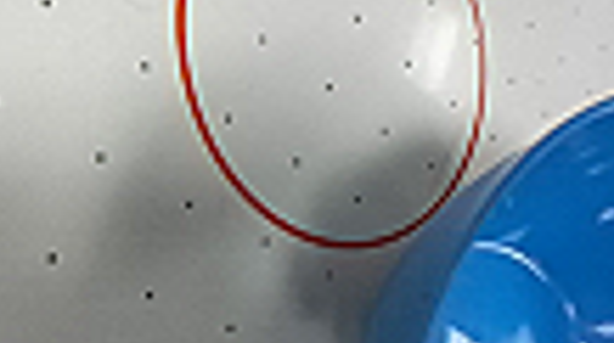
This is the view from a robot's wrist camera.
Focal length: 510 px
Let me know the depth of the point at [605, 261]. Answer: Around 18 centimetres
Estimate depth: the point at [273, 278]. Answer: Around 14 centimetres
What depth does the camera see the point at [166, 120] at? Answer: Around 13 centimetres
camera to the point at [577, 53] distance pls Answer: Around 24 centimetres
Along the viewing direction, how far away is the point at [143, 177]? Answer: Around 12 centimetres
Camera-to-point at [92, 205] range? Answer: Around 12 centimetres
